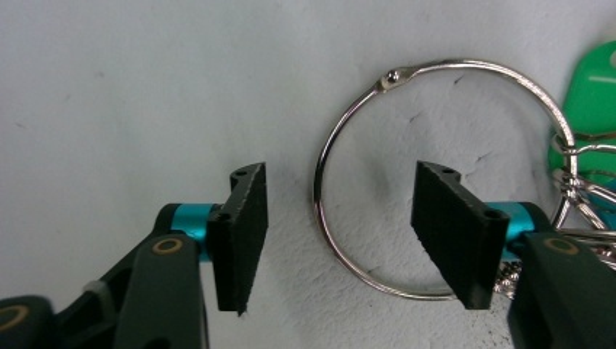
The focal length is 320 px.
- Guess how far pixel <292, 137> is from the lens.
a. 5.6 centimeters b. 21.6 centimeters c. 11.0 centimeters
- c
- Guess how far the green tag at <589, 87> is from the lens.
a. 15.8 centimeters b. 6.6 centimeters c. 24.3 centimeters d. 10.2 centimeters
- d
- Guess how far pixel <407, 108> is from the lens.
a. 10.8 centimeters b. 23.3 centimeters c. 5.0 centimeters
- a
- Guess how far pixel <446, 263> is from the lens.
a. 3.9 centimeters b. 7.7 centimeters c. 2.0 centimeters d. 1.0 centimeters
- b
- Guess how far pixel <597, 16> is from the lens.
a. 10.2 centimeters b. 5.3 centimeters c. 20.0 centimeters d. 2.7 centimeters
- a
